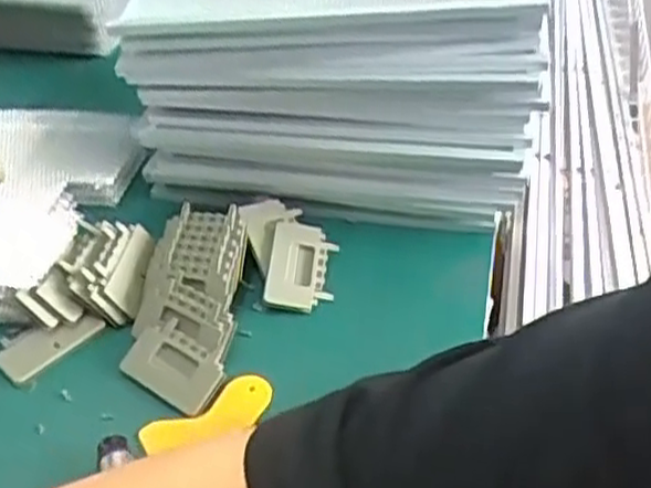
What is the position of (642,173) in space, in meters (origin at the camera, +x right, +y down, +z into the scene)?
(0.444, -0.098, 1.167)

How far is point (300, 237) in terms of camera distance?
73.8 centimetres

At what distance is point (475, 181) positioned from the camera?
0.704m

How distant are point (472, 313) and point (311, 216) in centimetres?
20.2

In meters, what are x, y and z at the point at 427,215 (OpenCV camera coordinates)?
(0.092, -0.025, 0.752)

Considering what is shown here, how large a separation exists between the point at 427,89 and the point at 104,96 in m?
0.568

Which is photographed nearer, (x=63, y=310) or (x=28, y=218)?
(x=63, y=310)

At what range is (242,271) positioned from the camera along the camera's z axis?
2.340 feet

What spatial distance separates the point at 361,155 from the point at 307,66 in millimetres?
102

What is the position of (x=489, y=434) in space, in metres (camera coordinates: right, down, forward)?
(0.051, 0.059, 0.258)

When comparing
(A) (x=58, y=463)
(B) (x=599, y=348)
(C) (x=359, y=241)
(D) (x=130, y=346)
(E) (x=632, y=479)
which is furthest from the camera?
(C) (x=359, y=241)

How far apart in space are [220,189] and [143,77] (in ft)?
0.455

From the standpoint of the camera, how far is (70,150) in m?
0.862

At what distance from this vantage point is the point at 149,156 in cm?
78.3

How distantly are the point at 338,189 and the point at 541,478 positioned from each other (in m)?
0.527

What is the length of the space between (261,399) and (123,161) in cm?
30.9

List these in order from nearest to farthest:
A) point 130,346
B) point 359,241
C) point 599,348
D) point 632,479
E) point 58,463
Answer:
point 632,479 < point 599,348 < point 58,463 < point 130,346 < point 359,241

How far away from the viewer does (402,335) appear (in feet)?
2.849

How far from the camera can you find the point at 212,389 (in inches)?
24.37

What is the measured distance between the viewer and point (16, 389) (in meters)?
0.652

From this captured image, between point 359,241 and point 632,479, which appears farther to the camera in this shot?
point 359,241

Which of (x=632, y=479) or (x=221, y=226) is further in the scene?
(x=221, y=226)

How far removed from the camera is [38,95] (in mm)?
1129
